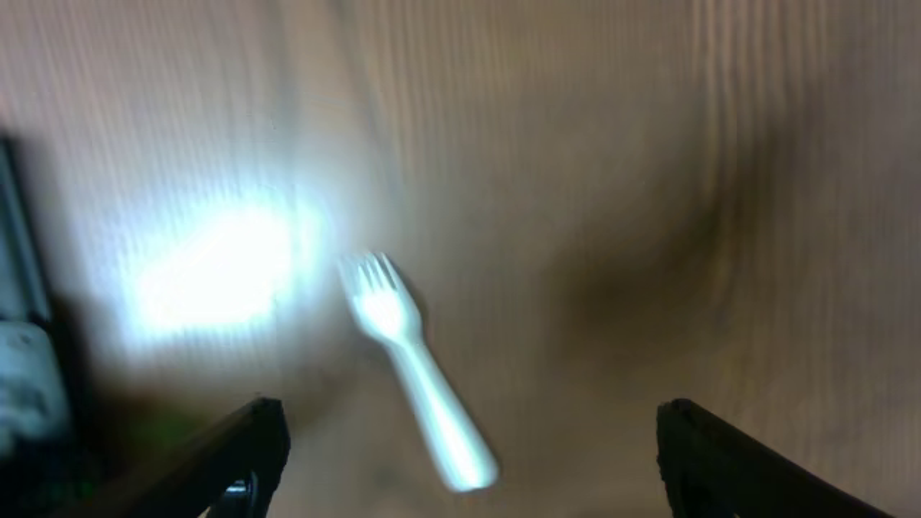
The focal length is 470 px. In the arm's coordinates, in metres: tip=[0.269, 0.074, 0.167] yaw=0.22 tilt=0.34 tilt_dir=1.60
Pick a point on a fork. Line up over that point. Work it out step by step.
Fork: pixel (382, 304)
Spot straight below the gripper: (442, 279)
Error right in the image ~ -0.035 m
Error up in the image ~ -0.015 m
Image right, in the arm's axes = (cos(yaw), sin(yaw)) = (cos(0.22), sin(0.22)) = (0.976, 0.218)
Image up, in the arm's axes = (-sin(yaw), cos(yaw)) = (-0.218, 0.976)
Move = error right * image right + error up * image up = -0.035 * (0.976, 0.218) + (-0.015) * (-0.218, 0.976) = (-0.031, -0.022) m
Goal = tip + move = (0.269, 0.074) + (-0.031, -0.022) = (0.238, 0.052) m
Length of the move = sqrt((-0.031)**2 + (-0.022)**2) = 0.038 m
Lined up before the move (within 0.02 m)? 0.038 >= 0.02, so no
